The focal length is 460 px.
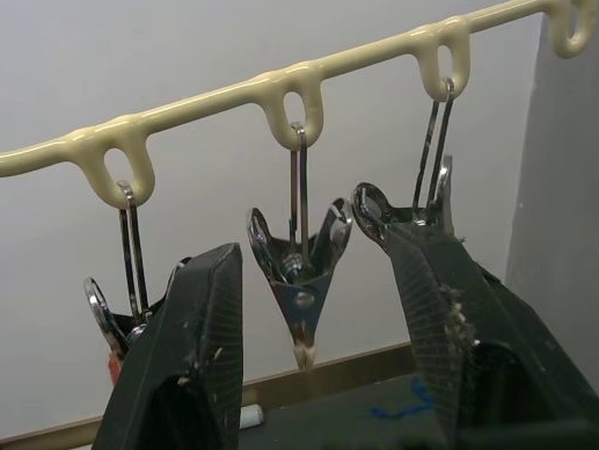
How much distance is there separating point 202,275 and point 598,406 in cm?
6.4

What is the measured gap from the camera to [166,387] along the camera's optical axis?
64 mm

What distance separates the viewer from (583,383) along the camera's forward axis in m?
0.064

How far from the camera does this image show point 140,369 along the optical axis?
0.216ft

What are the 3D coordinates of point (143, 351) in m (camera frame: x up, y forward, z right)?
(-0.019, 0.068, -0.024)

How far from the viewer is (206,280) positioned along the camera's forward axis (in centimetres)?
8.1

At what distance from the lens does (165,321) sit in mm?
73

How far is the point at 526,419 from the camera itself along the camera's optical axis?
0.213 feet

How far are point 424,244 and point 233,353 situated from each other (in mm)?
41

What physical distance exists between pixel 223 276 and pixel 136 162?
0.045 meters

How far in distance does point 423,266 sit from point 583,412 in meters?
0.030

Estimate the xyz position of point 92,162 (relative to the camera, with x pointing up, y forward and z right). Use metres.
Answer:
(0.015, 0.107, -0.050)

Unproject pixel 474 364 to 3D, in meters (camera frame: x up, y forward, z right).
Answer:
(-0.020, 0.066, 0.025)

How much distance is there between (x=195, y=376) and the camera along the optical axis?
6.5cm

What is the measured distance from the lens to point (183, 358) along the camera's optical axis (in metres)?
0.066

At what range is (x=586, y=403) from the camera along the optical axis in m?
0.062
